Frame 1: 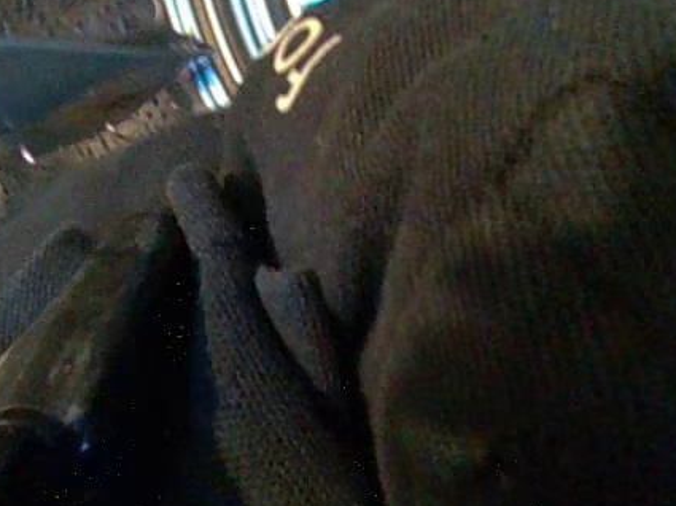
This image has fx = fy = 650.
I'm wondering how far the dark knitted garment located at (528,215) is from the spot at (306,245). Taking depth into account, the spot at (306,245) and the dark knitted garment located at (528,215) are 3.1 centimeters apart.
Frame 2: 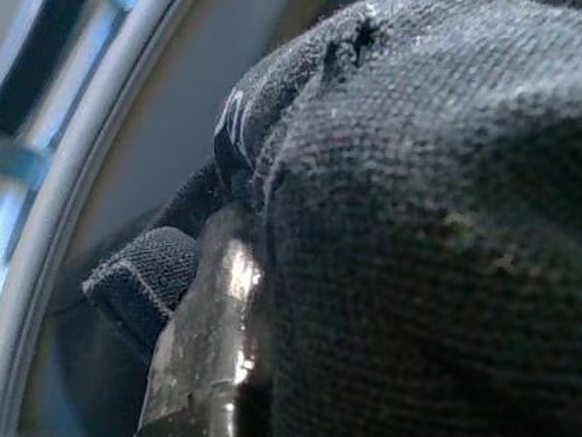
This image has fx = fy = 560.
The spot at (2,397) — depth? The spot at (2,397) lies at roughly 17.9 centimeters from the camera.
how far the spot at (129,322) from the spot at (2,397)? The spot at (129,322) and the spot at (2,397) are 12.0 centimeters apart.
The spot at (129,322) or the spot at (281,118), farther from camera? Between the spot at (129,322) and the spot at (281,118), the more distant from the lens is the spot at (129,322).
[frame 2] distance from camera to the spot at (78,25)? Relative to the camera, the spot at (78,25) sits at a depth of 18.3 centimeters.
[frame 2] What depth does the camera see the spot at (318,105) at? Along the camera's viewing axis, the spot at (318,105) is 6.2 centimeters out.
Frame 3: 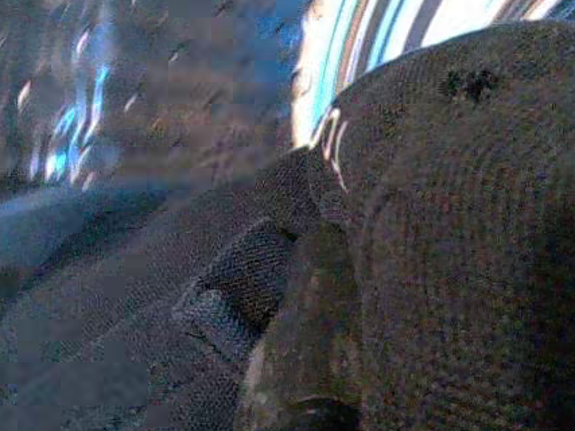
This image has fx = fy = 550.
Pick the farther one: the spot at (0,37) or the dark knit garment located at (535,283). Of the spot at (0,37) and the dark knit garment located at (535,283), the one sitting further away is the spot at (0,37).
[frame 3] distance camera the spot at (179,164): The spot at (179,164) sits 39.9 centimeters from the camera.
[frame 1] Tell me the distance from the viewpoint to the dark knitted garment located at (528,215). Measured from the camera, the dark knitted garment located at (528,215) is 5.7 centimeters away.
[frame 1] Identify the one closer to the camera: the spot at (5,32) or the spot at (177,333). The spot at (5,32) and the spot at (177,333) differ in depth, and the closer of them is the spot at (177,333).
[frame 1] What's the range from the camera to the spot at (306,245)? The depth of the spot at (306,245) is 8.0 centimeters.
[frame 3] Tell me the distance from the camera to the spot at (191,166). The distance from the camera to the spot at (191,166) is 40.5 centimeters.
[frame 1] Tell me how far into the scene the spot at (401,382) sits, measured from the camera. The camera sees the spot at (401,382) at a depth of 6.4 centimeters.
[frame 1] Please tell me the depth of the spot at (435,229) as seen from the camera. From where the picture was taken, the spot at (435,229) is about 6.1 centimeters away.
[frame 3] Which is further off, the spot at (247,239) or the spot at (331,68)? Measured from the camera, the farther of the spot at (247,239) and the spot at (331,68) is the spot at (331,68).
